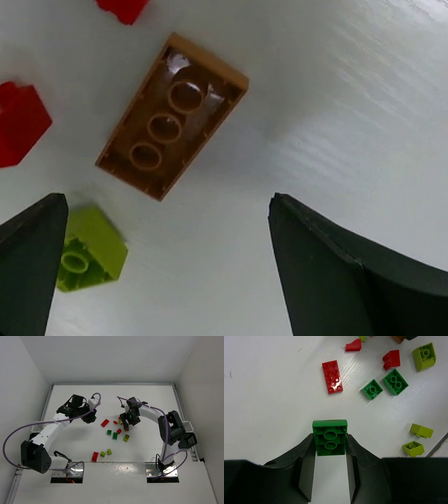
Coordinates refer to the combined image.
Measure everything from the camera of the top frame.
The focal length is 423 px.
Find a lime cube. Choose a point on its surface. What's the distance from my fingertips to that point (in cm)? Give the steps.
Where the fingertips would meet: pixel (166, 200), depth ≈ 14.9 cm
Lime cube: pixel (87, 247), depth ≈ 18.6 cm
Ahead = object depth - fingertip depth = 18.6 - 14.9 = 3.7 cm
Right of the fingertips ≈ -3.6 cm
Down from the fingertips ≈ 2.6 cm
Total distance = √(ahead² + right² + down²) = √(3.7² + (-3.6)² + 2.6²) = 5.8 cm
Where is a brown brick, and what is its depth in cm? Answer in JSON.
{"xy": [172, 114], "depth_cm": 15.4}
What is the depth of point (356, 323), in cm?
7.9
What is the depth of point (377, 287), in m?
0.072
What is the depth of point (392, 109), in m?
0.148
